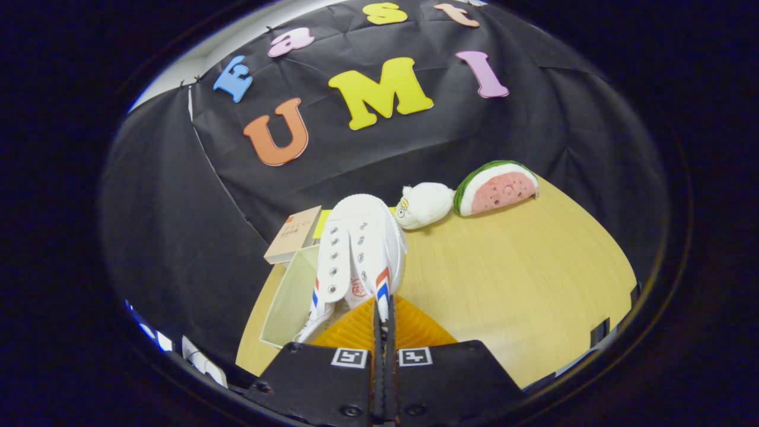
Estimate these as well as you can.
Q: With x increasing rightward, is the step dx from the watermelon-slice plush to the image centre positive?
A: no
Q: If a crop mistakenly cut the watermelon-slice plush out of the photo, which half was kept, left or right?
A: left
